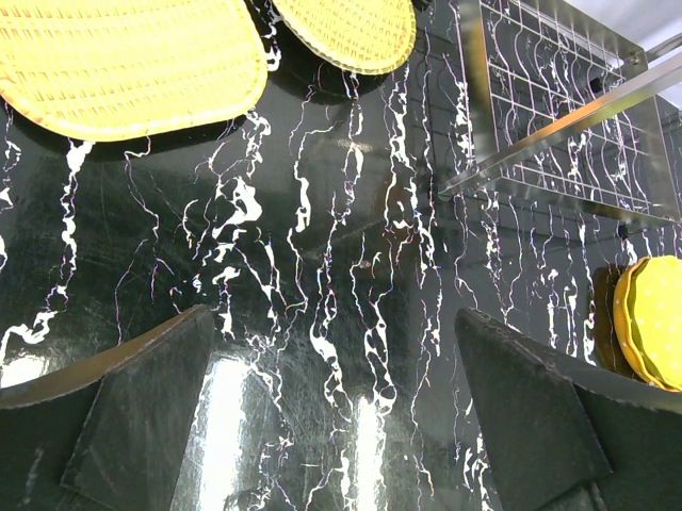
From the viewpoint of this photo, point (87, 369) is 0.084 m away.
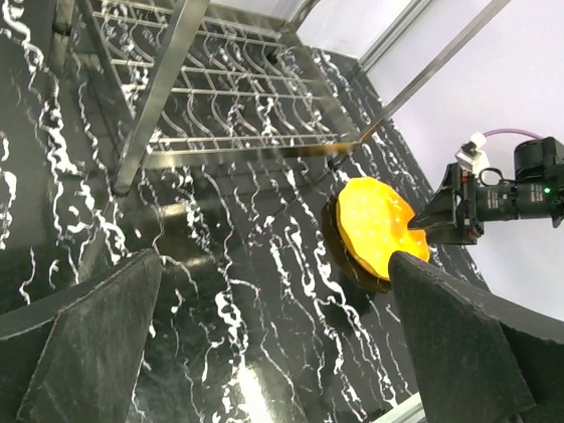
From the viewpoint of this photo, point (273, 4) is 0.736 m away.
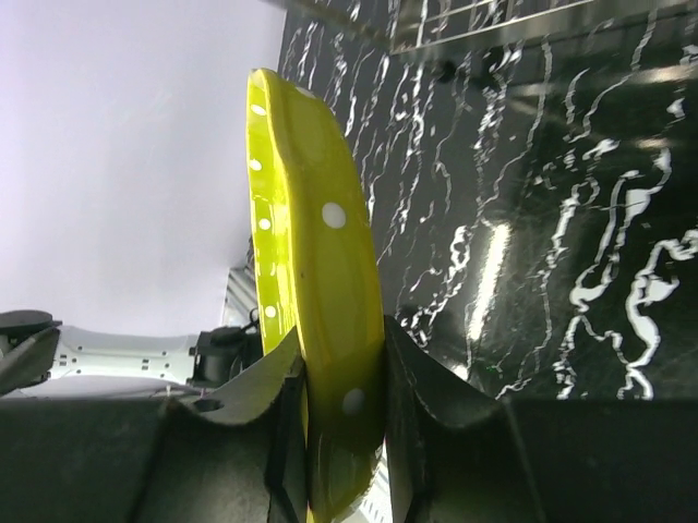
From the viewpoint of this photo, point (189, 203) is 0.871 m away.
